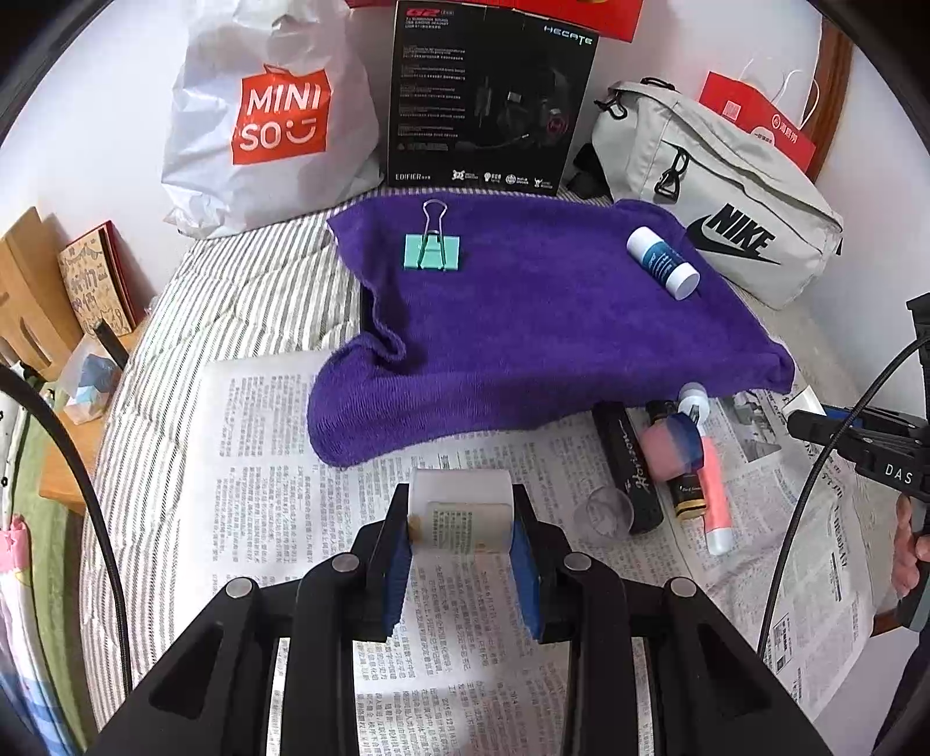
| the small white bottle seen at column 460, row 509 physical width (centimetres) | 3.0 |
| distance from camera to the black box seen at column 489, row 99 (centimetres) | 27.0 |
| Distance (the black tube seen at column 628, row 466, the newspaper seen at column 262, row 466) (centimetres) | 19.7 |
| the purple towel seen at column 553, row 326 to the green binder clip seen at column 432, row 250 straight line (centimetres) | 10.6 |
